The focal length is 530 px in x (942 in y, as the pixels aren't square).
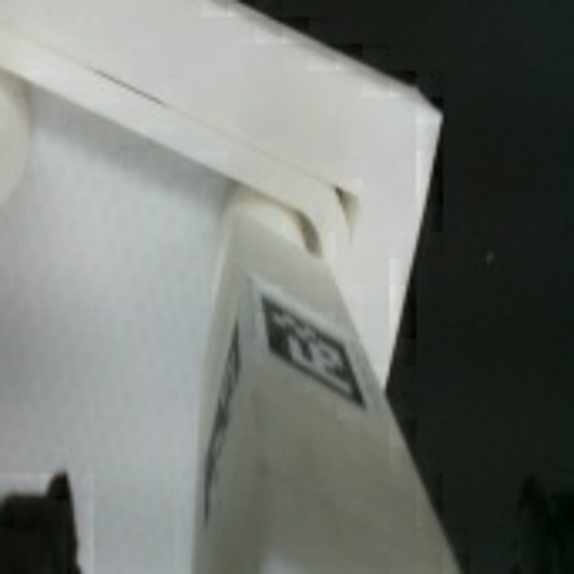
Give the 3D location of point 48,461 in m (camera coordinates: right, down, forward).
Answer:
(-0.096, 0.040, 0.211)

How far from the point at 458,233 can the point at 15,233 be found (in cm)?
16.6

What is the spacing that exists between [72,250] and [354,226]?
0.343ft

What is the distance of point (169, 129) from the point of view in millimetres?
163

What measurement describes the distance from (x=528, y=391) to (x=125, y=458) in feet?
0.535

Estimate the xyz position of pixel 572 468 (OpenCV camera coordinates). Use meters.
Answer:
(0.118, 0.042, 0.229)

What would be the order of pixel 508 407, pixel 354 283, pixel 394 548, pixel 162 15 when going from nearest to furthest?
pixel 394 548, pixel 162 15, pixel 354 283, pixel 508 407

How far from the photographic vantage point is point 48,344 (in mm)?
201

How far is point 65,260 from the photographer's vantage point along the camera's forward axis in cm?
19.6

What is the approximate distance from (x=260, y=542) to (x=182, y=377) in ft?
0.496

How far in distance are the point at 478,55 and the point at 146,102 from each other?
117mm

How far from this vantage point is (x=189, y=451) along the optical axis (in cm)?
21.4

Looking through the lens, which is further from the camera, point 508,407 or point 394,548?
point 508,407

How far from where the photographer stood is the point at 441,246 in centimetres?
20.6

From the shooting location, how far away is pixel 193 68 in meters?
0.160

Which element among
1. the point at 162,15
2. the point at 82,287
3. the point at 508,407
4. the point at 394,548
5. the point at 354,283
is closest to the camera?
the point at 394,548

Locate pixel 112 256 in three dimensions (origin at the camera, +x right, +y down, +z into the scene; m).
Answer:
(-0.066, -0.006, 0.196)

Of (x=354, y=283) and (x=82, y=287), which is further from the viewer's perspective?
(x=82, y=287)

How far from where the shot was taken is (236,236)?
151mm

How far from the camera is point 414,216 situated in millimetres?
173

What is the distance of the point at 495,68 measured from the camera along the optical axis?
19.4 cm

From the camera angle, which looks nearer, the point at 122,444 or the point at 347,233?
the point at 347,233

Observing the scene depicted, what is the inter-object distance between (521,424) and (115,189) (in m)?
0.169
